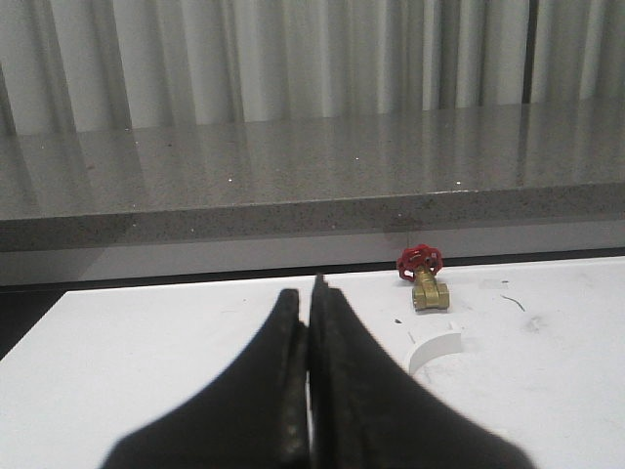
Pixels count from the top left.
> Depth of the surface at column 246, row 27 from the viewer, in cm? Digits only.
109.0
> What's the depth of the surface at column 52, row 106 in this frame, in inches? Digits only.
46.3
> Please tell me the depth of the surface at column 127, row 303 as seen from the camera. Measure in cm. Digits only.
55.0
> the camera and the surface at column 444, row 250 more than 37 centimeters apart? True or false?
True.
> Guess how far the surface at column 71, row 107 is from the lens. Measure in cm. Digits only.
116.4
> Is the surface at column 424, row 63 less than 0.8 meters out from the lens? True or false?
False.
